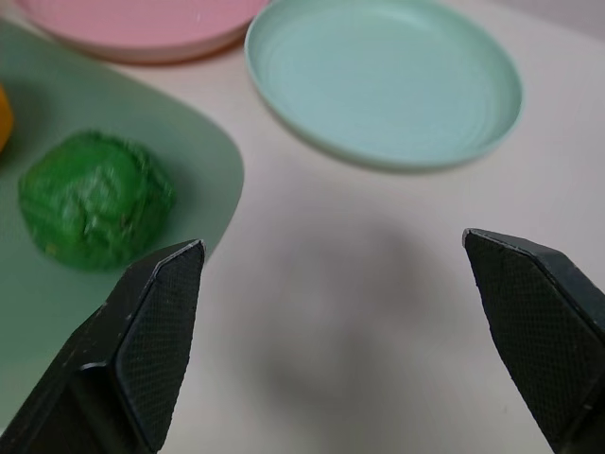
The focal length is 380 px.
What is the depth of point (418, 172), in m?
0.237
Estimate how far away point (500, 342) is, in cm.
8.6
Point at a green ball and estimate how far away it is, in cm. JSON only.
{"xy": [95, 199], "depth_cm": 15.0}
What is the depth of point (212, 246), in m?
0.193
